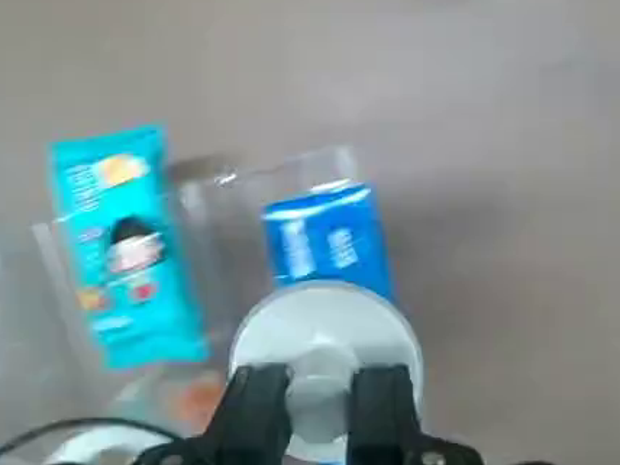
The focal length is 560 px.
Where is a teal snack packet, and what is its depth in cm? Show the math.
Location: (142, 312)
Edges: (101, 136), (150, 362)
Span in pixels = √((150 − 101)² + (362 − 136)²) = 231 px
Physical span ≈ 11.9 cm
Distance = focal length × physical span ÷ span in pixels = 560 × 11.9 ÷ 231 = 28.8 cm
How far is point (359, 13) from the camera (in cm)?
38.3
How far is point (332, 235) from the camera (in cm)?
31.3
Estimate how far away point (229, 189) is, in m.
0.398
